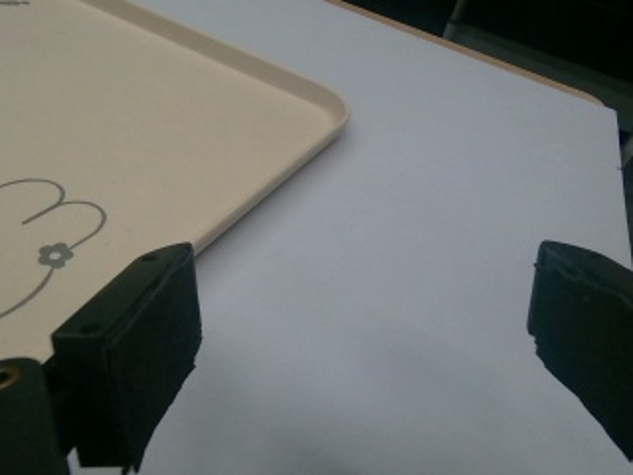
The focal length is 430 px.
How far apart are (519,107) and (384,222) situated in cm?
22.7

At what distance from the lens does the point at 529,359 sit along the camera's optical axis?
0.171 metres

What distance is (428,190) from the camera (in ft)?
0.794

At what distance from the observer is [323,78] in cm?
31.8

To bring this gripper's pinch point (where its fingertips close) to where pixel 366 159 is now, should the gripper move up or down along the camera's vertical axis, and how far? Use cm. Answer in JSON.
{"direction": "up", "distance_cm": 5.2}

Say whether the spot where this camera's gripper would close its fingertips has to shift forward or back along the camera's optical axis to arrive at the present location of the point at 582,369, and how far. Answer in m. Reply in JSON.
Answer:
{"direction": "back", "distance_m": 0.033}

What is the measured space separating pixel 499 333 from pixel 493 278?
0.033 meters

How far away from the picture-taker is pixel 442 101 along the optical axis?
13.18 inches

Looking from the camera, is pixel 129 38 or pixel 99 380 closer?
pixel 99 380

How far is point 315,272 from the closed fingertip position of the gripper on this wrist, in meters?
0.070

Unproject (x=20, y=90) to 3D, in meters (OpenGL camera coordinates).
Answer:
(-0.155, 0.077, -0.227)

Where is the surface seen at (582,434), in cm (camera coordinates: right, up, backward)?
(9.6, -7.1, -15.2)

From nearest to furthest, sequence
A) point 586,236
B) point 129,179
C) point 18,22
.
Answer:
1. point 129,179
2. point 586,236
3. point 18,22

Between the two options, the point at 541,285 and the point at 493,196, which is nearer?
the point at 541,285

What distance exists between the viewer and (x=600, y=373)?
7.5 centimetres

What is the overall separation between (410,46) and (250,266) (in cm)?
33.1

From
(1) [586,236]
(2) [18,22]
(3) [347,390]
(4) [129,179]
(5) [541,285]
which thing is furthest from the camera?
(2) [18,22]

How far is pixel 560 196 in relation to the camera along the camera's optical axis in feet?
0.882

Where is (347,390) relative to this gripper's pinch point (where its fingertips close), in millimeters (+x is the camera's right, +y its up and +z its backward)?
(-1, -45, -33)

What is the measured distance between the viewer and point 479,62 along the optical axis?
0.426 metres

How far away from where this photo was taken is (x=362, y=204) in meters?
0.220

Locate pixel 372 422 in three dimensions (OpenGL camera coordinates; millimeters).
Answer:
(18, -60, -139)

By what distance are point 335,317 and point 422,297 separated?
42 mm

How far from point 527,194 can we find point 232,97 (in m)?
0.192

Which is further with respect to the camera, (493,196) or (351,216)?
(493,196)

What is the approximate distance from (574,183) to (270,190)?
21.5 centimetres

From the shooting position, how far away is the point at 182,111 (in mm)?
245
